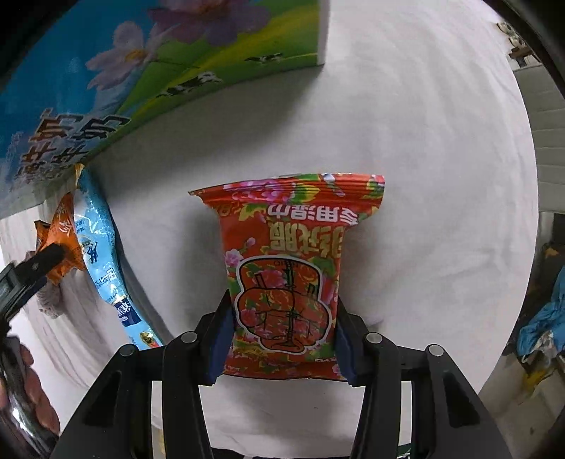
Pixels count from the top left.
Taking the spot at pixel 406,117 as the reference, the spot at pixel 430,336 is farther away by 3 cm.
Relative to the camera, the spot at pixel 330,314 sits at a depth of 9 cm.
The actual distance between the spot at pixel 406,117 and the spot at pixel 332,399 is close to 20 cm.
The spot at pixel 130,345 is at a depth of 6 cm.
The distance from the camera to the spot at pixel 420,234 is 10 cm.
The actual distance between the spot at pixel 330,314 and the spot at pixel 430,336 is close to 9 cm.
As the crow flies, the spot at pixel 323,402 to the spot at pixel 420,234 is 15 cm.
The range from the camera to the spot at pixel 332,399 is 14 cm.
